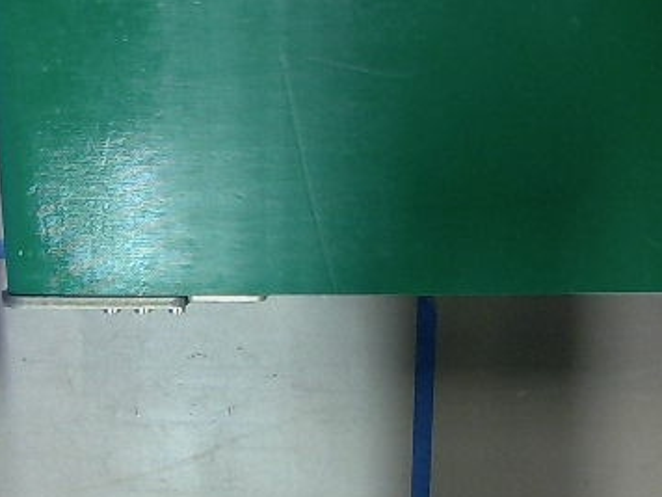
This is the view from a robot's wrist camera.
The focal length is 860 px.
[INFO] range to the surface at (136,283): 37.1 centimeters.
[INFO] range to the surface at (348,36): 35.3 centimeters.
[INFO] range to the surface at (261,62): 35.6 centimeters.
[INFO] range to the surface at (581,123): 35.3 centimeters.
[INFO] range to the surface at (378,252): 36.4 centimeters.
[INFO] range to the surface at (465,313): 43.9 centimeters.
